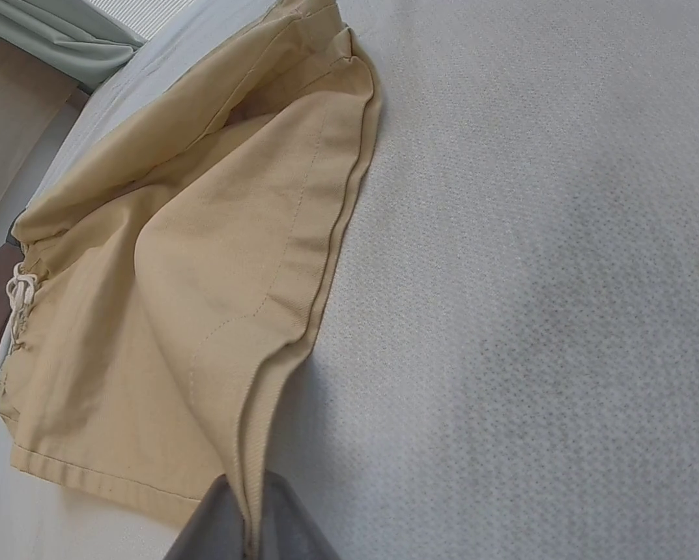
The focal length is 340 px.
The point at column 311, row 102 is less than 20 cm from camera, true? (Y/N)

Y.

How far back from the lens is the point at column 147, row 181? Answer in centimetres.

18.8 cm.

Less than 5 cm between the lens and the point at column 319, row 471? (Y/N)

N.

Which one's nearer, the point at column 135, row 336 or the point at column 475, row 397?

The point at column 475, row 397.

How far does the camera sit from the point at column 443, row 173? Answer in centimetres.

11.4 cm.

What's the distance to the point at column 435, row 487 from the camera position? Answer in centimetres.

7.6 cm.

